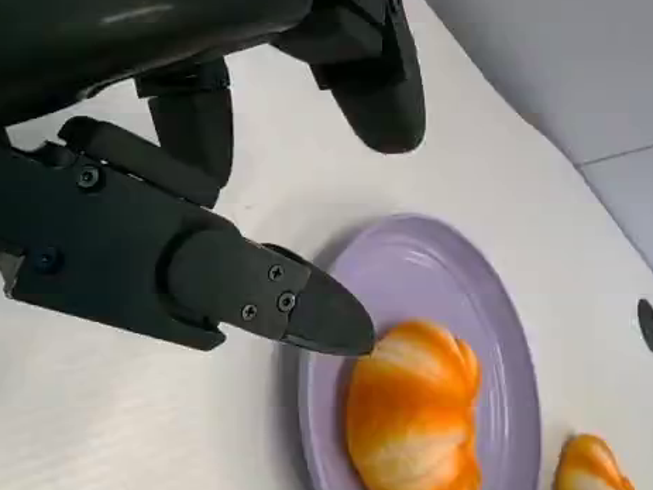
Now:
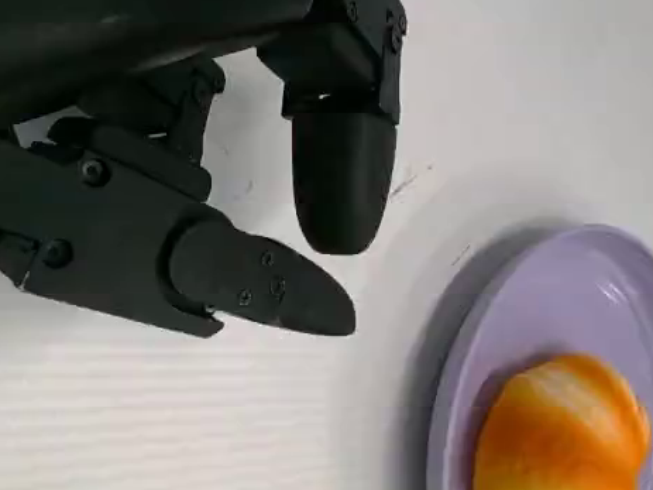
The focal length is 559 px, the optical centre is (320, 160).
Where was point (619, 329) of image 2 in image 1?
[444, 293]
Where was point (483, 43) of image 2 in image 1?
[275, 91]
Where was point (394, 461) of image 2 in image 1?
[278, 454]
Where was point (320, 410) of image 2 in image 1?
[202, 429]
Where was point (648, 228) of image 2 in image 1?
[451, 205]
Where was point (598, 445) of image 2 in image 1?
[429, 386]
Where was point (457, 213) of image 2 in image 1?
[285, 235]
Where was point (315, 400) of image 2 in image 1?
[195, 422]
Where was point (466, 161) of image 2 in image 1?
[282, 191]
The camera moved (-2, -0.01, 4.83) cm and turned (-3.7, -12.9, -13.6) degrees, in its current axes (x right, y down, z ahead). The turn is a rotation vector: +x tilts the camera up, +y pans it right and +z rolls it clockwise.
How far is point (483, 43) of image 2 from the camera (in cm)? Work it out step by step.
Same point in image 1: (275, 91)
Lens distortion: small
Without the rotation = (275, 91) rotated by (3.7, 12.9, 13.6) degrees = (423, 60)
Disparity in x = 423 - 483 = -60 px
Pixels from centre = 423 - 320 = 103 px
Depth = (focal length * move right - pixels from centre * move ahead) / disparity = (559 * (-2) - 103 * 4.83) / (-60) = (-1118 - 497.49) / (-60) = -1615.49 / (-60) = 26.9 cm
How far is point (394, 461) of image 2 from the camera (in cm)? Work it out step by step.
Same point in image 1: (278, 454)
Lens distortion: small
Without the rotation = (278, 454) rotated by (3.7, 12.9, 13.6) degrees = (341, 406)
Disparity in y = 406 - 461 = -55 px
Pixels from centre = 406 - 160 = 246 px
Depth = (focal length * move down - pixels from centre * move ahead) / disparity = (559 * (-0.01) - 246 * 4.83) / (-55) = (-5.59 - 1188.18) / (-55) = -1193.77 / (-55) = 21.7 cm
